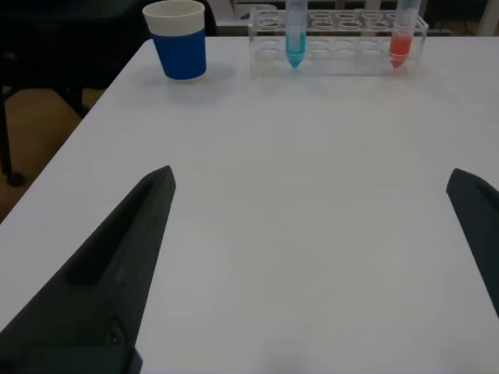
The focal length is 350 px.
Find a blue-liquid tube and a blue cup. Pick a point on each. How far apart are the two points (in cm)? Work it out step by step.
Blue-liquid tube: pixel (297, 44), depth ≈ 47.2 cm
Blue cup: pixel (178, 42), depth ≈ 43.9 cm
Difference across the image ≈ 15.3 cm
Depth difference = 47.2 - 43.9 = 3.3 cm
Total distance = √(difference across the image² + depth difference²) = √(15.3² + 3.3²) = 15.7 cm
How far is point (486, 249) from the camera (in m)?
0.115
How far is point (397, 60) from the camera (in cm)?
48.9
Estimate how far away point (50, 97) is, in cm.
193.1
